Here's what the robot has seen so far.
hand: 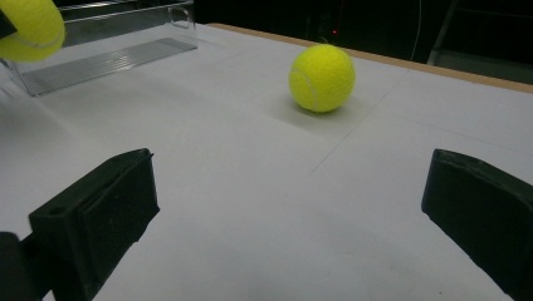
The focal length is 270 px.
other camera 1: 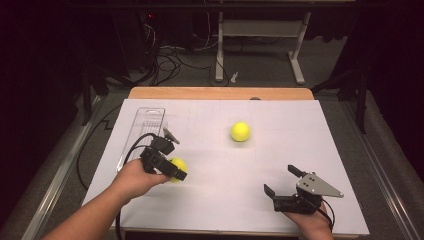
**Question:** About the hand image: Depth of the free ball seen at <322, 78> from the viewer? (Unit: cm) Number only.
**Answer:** 24.8

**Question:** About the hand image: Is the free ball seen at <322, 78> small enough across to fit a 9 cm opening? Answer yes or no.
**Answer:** yes

